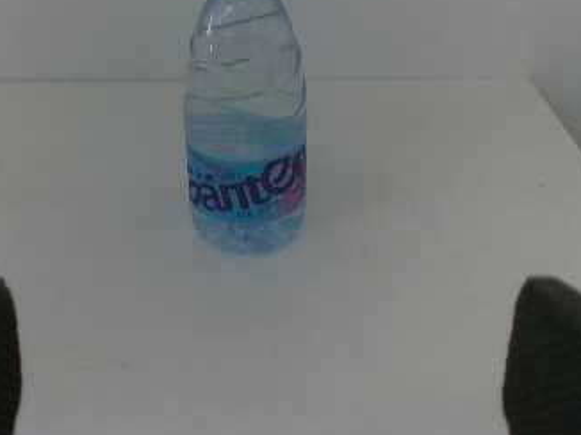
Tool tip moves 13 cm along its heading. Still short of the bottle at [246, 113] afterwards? Yep
